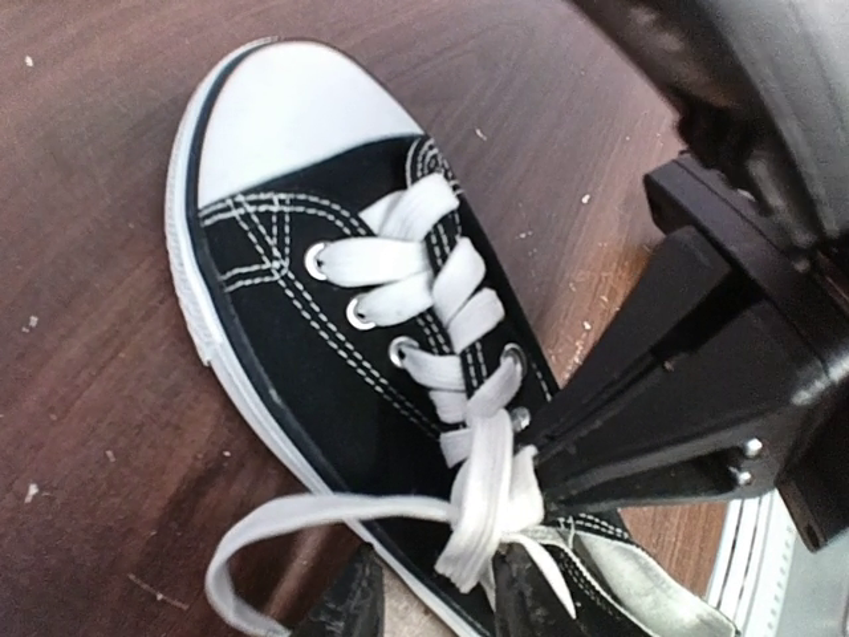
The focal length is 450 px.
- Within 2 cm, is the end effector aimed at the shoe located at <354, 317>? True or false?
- False.
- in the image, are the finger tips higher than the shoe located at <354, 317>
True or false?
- False.
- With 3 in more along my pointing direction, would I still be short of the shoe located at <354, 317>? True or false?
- False.
